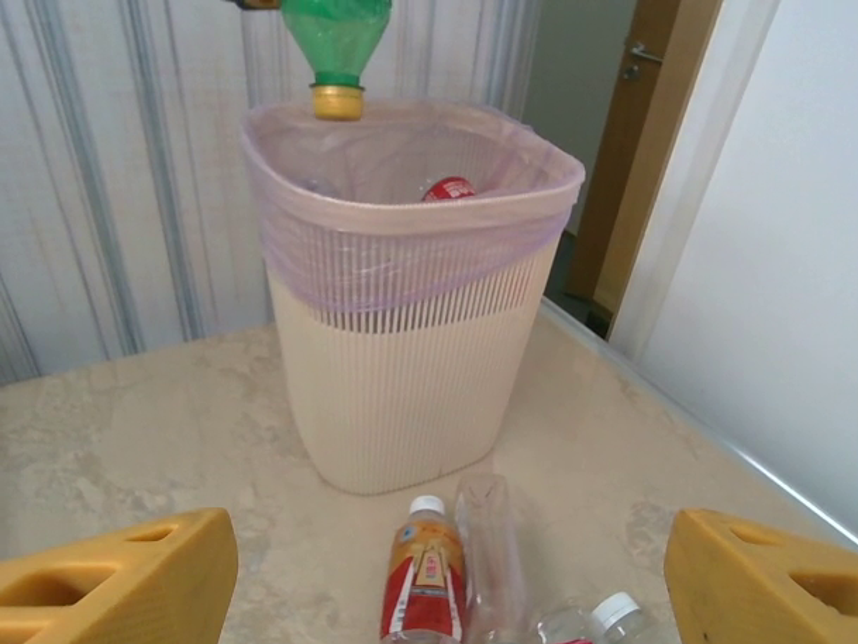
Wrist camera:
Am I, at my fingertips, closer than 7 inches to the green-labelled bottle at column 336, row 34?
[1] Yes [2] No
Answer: [2]
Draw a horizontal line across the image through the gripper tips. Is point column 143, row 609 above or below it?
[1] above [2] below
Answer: [2]
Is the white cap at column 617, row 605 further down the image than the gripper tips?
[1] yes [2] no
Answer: [1]
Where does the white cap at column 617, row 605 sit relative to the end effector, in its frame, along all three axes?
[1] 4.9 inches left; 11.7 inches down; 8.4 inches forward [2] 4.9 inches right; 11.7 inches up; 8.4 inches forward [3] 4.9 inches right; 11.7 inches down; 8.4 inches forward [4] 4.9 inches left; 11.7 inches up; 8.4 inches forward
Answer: [3]
